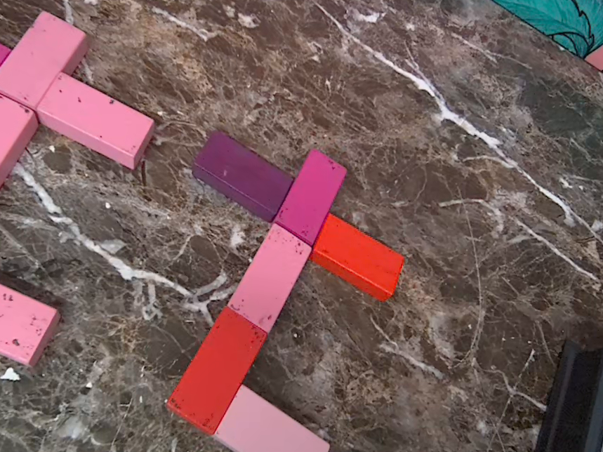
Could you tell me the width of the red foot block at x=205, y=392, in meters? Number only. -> 0.03
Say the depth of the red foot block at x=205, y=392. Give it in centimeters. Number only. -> 26
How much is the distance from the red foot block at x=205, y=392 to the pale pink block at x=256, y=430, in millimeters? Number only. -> 34
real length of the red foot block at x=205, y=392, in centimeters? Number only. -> 6
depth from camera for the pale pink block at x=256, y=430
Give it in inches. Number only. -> 10
